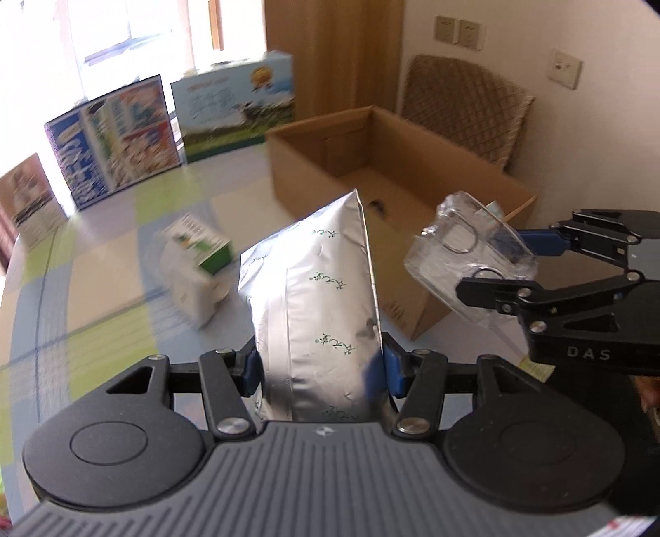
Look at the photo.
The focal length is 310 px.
Q: Can you measure the silver foil pouch at (x=317, y=306) to the bench at (x=104, y=264) (m)? Roughly is fine. Just the number.
A: 0.46
Q: Roughly how far is the spot at pixel (x=73, y=339) from the spot at pixel (x=495, y=96) in the actual scene (m)? Roughly is fine. Just the number.
A: 0.99
Q: depth from camera for the silver foil pouch at (x=317, y=306)
Measure in m. Roughly is fine. Just the number.
A: 0.13
Q: Distance between the spot at pixel (x=436, y=176) and the spot at pixel (x=380, y=281) please
Measure in m. Roughly is fine. Just the number.
A: 0.22
Q: How far is the bench at (x=104, y=264) from where the picture was taken (m)? Roughly is fine. Just the number.
A: 0.42
Q: Which sits further from the lens, the spot at pixel (x=495, y=96) or the spot at pixel (x=174, y=323)?
A: spot at pixel (x=495, y=96)
Q: Judge whether the spot at pixel (x=350, y=400) lies more than 0.09 meters away from the camera.
A: yes
Q: Determine the distance from the spot at pixel (x=220, y=197) to the spot at pixel (x=174, y=323). Measure in m. Roughly is fine. Just the number.
A: 0.26
